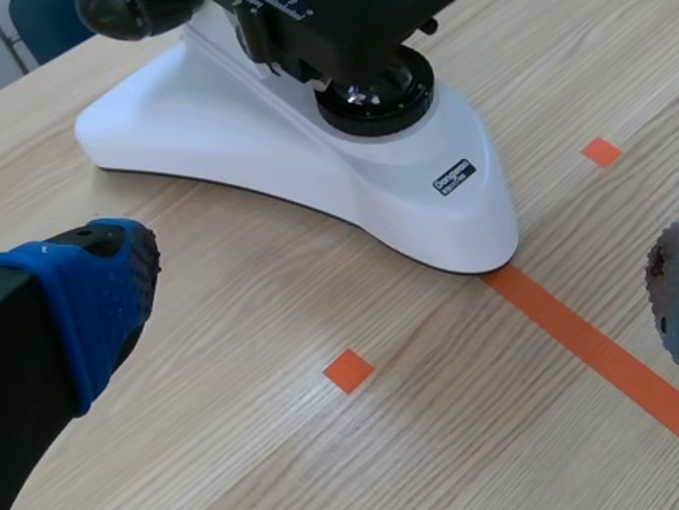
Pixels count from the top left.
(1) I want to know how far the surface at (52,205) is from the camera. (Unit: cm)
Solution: 42.5
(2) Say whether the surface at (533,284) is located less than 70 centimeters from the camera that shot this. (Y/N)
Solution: Y
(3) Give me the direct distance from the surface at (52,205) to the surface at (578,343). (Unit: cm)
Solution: 35.0
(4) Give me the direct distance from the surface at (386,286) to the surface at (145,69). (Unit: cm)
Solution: 21.5
